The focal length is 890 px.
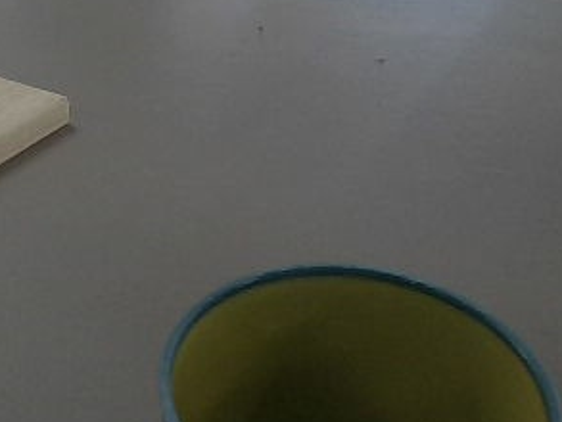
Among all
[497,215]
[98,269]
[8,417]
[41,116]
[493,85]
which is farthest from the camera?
[493,85]

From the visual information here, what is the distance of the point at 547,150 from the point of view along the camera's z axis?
0.50 meters

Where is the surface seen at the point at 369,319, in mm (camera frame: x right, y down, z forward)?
(21, 26, 225)

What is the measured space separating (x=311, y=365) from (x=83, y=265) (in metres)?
0.17

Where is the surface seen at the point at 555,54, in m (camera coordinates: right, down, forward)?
(0.185, -0.107, 0.626)

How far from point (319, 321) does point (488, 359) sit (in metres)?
0.04

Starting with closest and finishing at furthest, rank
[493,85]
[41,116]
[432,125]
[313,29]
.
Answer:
1. [41,116]
2. [432,125]
3. [493,85]
4. [313,29]

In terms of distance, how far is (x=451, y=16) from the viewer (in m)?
0.68

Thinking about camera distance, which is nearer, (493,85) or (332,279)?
(332,279)

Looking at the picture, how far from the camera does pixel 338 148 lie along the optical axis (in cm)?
48.7

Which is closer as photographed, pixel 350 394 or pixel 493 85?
pixel 350 394

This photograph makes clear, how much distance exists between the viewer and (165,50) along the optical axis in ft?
1.94

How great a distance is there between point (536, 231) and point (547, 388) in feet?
0.81

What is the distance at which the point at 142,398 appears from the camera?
1.029 ft

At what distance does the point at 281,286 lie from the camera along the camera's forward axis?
0.22 metres

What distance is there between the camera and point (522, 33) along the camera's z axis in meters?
0.66

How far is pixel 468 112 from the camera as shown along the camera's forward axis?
1.758ft

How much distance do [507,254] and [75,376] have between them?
0.656 feet

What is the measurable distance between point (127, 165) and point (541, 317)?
0.21m

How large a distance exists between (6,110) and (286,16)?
10.50 inches

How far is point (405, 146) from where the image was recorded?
49.4cm

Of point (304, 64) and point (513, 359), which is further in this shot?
point (304, 64)

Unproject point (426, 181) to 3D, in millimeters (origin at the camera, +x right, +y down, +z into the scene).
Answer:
(73, -15, 462)
